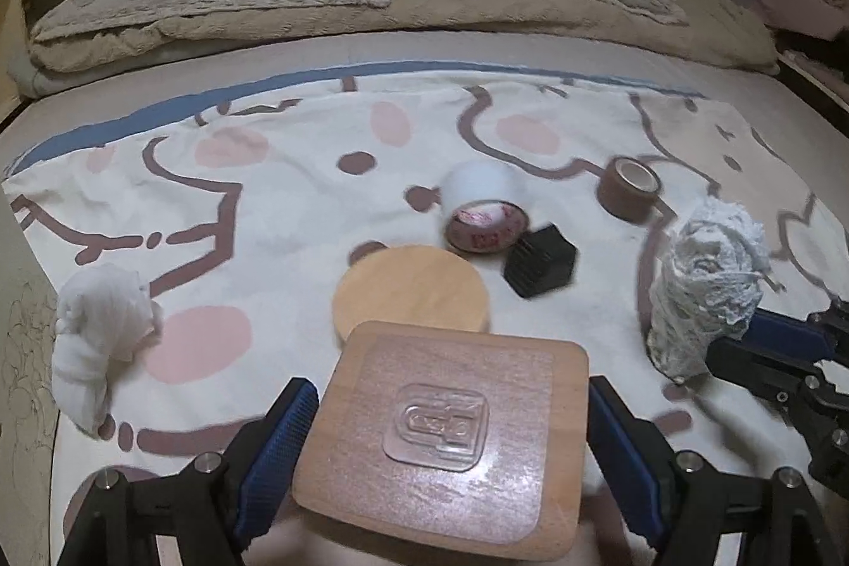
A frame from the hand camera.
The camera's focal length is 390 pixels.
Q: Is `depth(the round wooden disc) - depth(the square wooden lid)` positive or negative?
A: positive
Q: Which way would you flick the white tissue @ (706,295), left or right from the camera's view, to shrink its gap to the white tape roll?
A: left
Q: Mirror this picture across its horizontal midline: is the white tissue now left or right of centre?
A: right
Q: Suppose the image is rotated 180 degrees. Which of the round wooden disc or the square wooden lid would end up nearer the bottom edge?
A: the round wooden disc
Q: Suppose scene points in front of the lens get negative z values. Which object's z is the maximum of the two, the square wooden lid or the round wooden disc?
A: the square wooden lid
